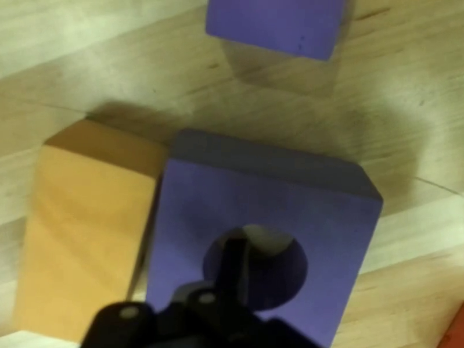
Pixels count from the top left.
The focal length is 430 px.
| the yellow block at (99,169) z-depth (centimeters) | 13.8 |
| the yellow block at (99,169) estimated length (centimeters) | 8.3 |
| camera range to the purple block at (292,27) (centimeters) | 12.4 |
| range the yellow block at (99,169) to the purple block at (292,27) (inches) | 3.0 |
